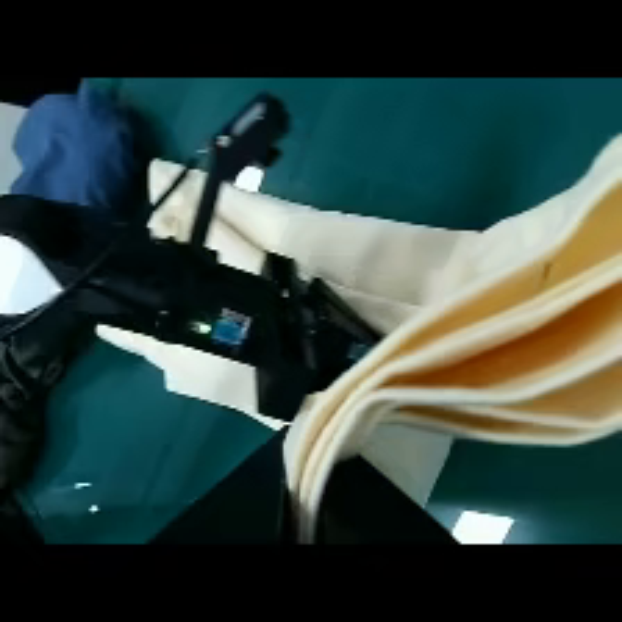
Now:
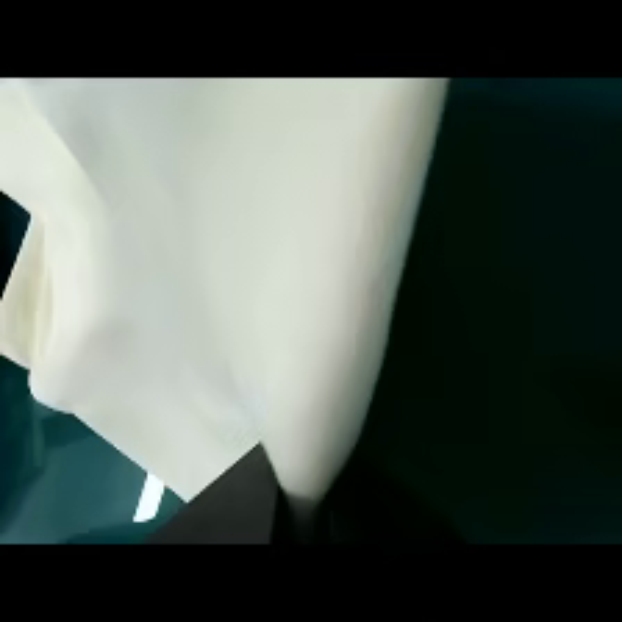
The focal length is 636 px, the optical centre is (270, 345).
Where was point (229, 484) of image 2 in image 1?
on the gripper
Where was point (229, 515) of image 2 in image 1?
on the gripper
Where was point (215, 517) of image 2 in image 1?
on the gripper
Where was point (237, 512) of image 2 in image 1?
on the gripper
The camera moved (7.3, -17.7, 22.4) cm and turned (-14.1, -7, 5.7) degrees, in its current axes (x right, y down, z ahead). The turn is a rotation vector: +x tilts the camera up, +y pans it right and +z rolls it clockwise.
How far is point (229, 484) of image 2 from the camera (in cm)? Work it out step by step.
Same point in image 1: it moves with the camera, so can't triangulate
Depth by eye ≈ 12.9 cm
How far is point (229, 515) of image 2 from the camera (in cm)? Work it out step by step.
Same point in image 1: it moves with the camera, so can't triangulate
Depth by eye ≈ 11.5 cm
